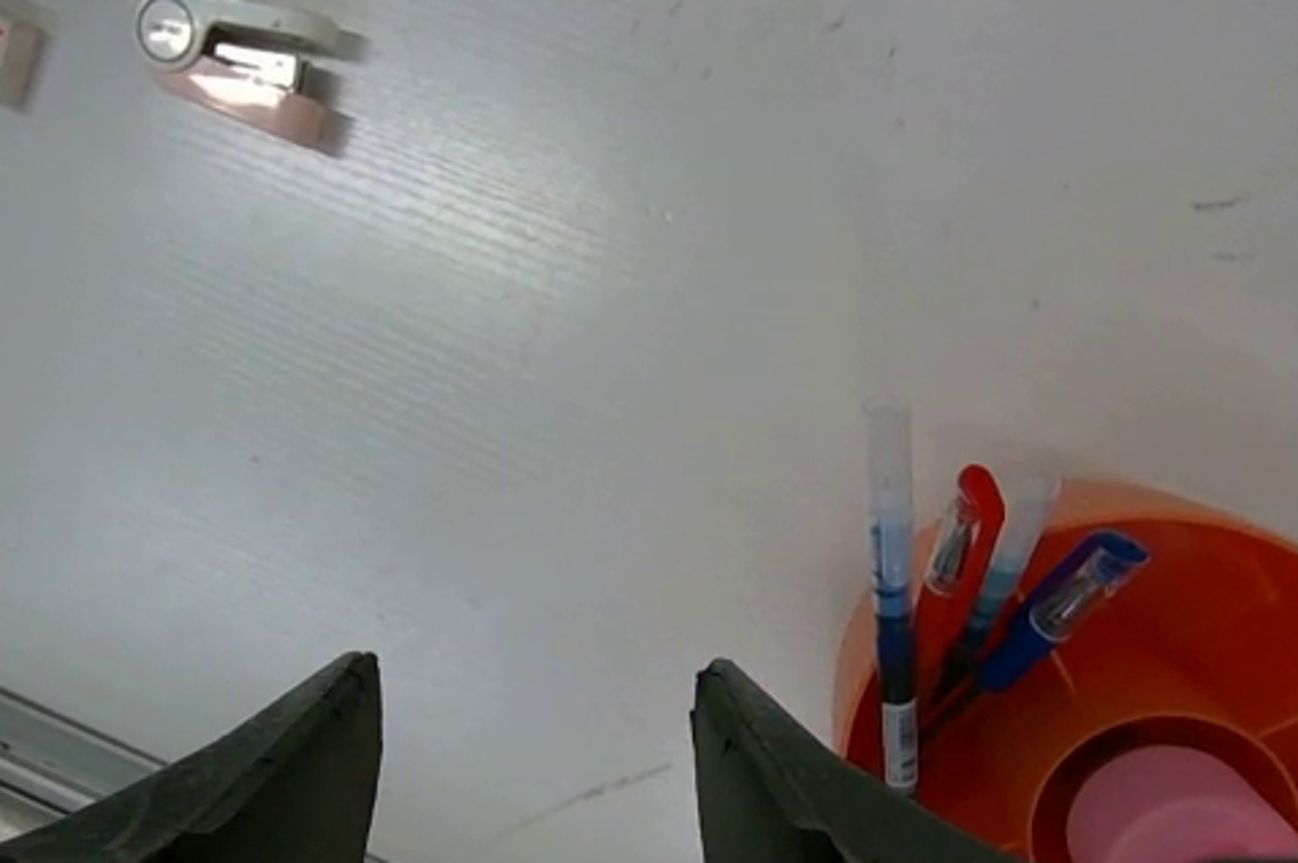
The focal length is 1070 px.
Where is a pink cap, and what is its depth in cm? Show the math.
Position in the image: (1163, 810)
Edges: (1069, 836), (1255, 795)
Size in the image = sqrt((1255 - 1069)^2 + (836 - 795)^2) = 190 px
Real size: about 3.9 cm
Depth = focal length * real size / size in the image = 1070 * 3.9 / 190 = 22.0 cm
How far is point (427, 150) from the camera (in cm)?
36.9
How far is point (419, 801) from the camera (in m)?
0.42
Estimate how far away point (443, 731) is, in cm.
41.4
